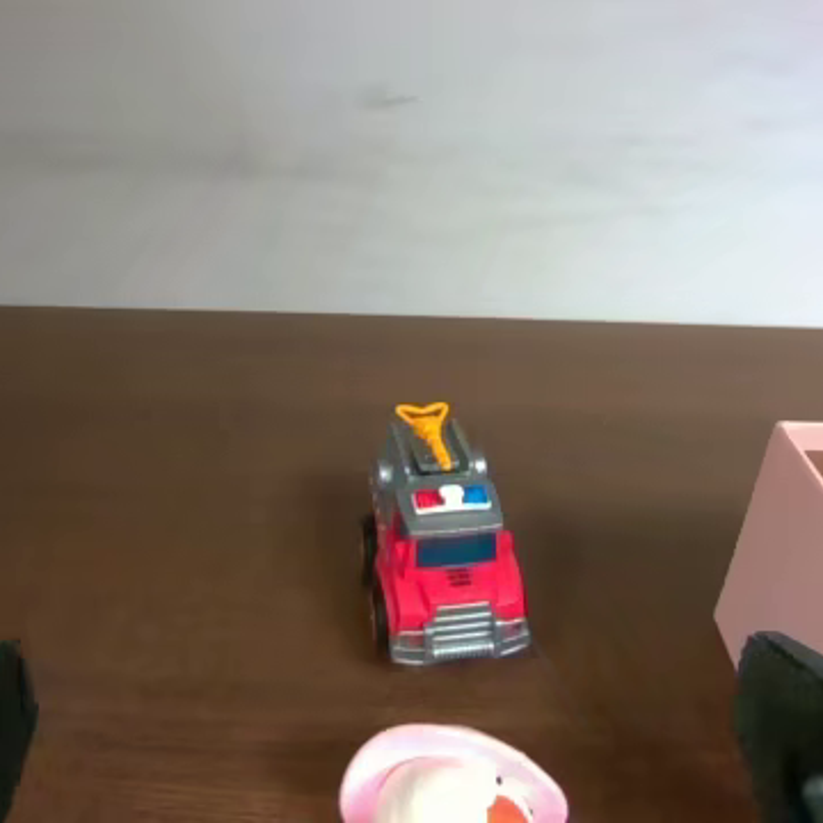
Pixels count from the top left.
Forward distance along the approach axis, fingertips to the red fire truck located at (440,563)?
0.170 metres along the approach axis.
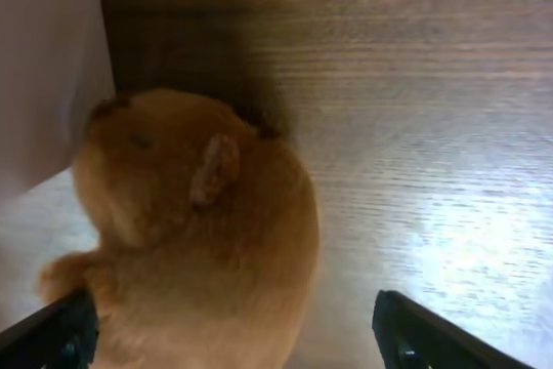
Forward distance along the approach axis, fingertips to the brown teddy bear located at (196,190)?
0.013 metres along the approach axis.
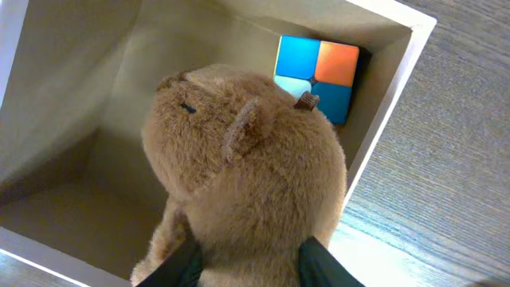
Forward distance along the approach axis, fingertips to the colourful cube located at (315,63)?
0.097 metres along the approach axis.
